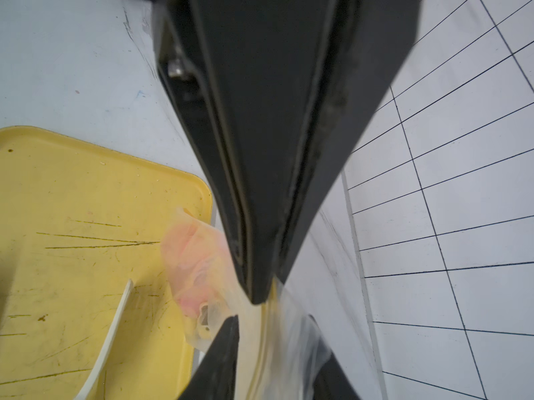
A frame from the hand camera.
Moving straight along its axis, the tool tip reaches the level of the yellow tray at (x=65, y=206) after 5.4 in.
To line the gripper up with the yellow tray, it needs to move 8.3 in to the left.
